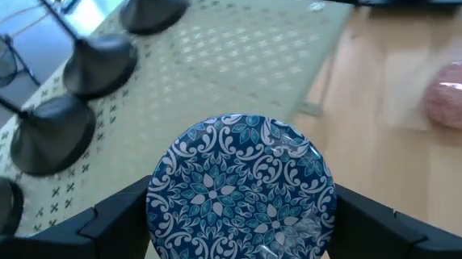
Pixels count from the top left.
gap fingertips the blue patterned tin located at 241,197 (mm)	27
